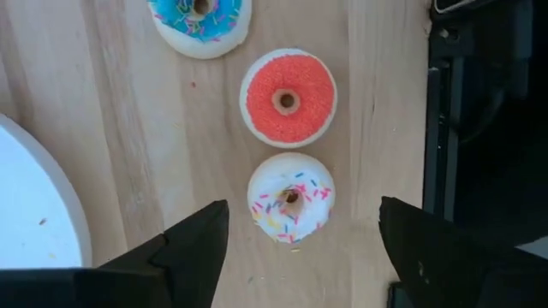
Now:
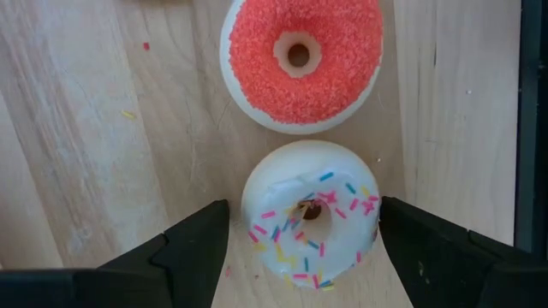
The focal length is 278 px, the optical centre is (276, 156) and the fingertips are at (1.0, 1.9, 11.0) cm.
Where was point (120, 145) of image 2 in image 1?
[169, 144]
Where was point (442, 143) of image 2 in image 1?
[376, 160]
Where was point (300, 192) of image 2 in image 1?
[283, 183]
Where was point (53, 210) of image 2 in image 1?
[121, 184]
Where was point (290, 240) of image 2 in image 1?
[277, 213]
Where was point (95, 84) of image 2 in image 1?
[158, 105]
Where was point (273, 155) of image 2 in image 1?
[268, 161]
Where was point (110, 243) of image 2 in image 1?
[155, 207]
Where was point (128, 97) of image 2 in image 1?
[178, 114]
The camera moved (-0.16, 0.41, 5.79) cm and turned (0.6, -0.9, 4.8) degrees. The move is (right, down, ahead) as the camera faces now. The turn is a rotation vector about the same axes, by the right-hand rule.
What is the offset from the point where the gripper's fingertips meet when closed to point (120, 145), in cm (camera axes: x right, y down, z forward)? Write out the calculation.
In image 1: (169, 144)
Lens distortion: small
Corrected for the turn = (169, 144) rotated by (-0.6, 0.9, -4.8) degrees = (174, 156)
Disparity in x = 174 - 120 = 54 px
Pixels from centre = 174 - 276 = -102 px
Depth = (focal length · move right - pixels from centre · move ahead) / disparity = (278 · (-0.16) - (-102) · 5.79) / 54 = (-44.48 - (-590.58)) / 54 = 546.1 / 54 = 10.1 cm
Right of the camera = (x - centre x) · depth / focal length = (120 - 276) · 10.1 / 278 = -5.7 cm
Down from the camera = (y - centre y) · depth / focal length = (145 - 156) · 10.1 / 278 = -0.4 cm
Offset = (right, down, depth) - fingertips = (-5.7, -0.4, 10.1) - (1.0, 1.9, 11.0) = (-6.7, -2.3, -0.9) cm
Between the fingers? no
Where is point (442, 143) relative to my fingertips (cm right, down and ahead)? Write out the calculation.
In image 1: (376, 160)
Lens distortion: small
Corrected for the turn = (376, 160) rotated by (-0.6, 0.9, -4.8) degrees = (381, 154)
Disparity in x = 381 - 442 = -61 px
Pixels from centre = 381 - 276 = 105 px
Depth = (focal length · move right - pixels from centre · move ahead) / disparity = (278 · (-0.16) - 105 · 5.79) / (-61) = (-44.48 - 607.95) / (-61) = -652.43 / (-61) = 10.7 cm
Right of the camera = (x - centre x) · depth / focal length = (442 - 276) · 10.7 / 278 = 6.4 cm
Down from the camera = (y - centre y) · depth / focal length = (143 - 156) · 10.7 / 278 = -0.5 cm
Offset = (right, down, depth) - fingertips = (6.4, -0.5, 10.7) - (1.0, 1.9, 11.0) = (5.4, -2.4, -0.3) cm
Between the fingers? no
